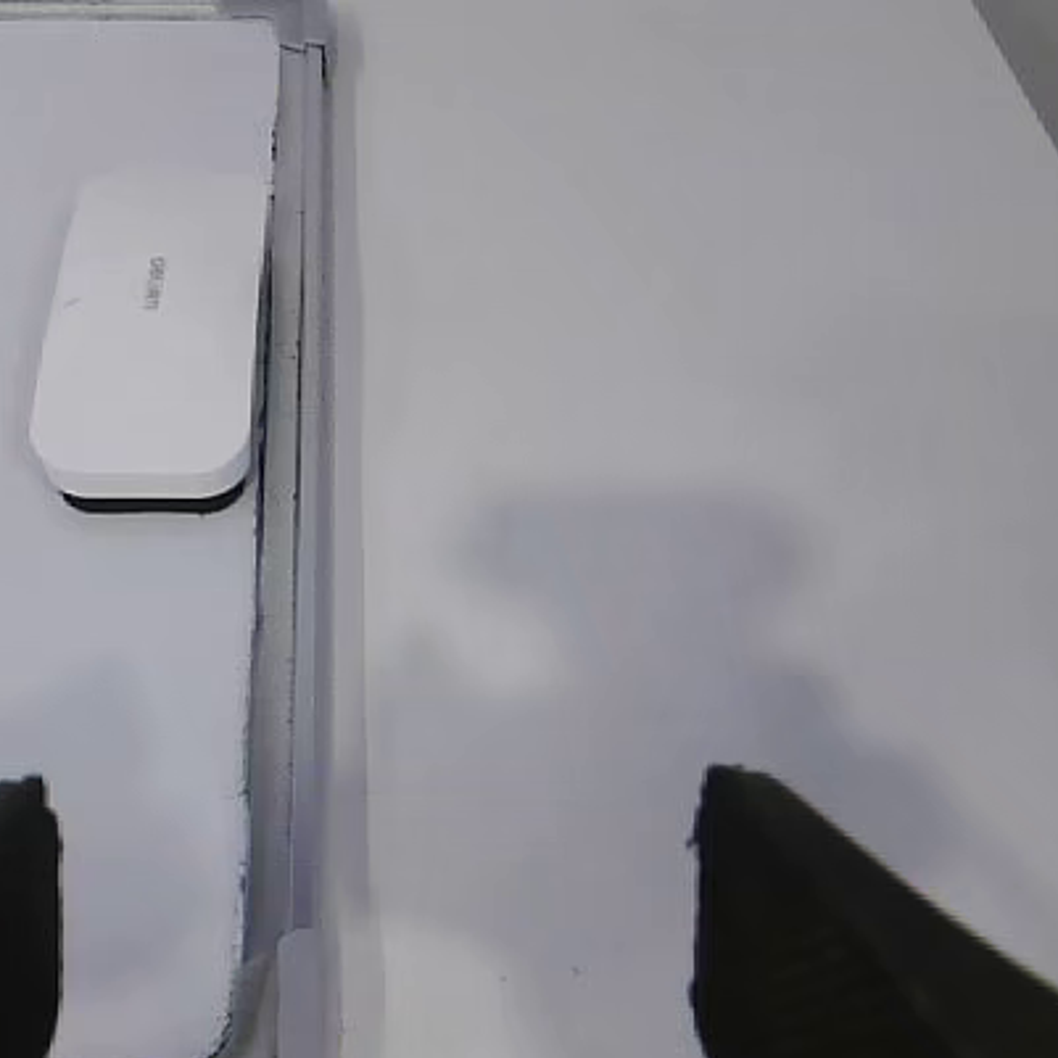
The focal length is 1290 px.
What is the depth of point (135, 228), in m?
0.40
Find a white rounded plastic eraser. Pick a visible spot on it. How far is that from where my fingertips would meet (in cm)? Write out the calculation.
Where the fingertips would meet: at (373, 856), depth ~ 12.1 cm
White rounded plastic eraser: at (149, 357), depth ~ 36.8 cm
Forward = object depth - fingertip depth = 36.8 - 12.1 = 24.7 cm
Right of the fingertips ~ -6.6 cm
Down from the fingertips ~ -9.0 cm
Total distance = sqrt(forward**2 + right**2 + down**2) = sqrt(24.7**2 + (-6.6)**2 + (-9.0)**2) = 27.1 cm
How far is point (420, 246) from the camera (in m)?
0.45
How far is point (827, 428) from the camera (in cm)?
40.4
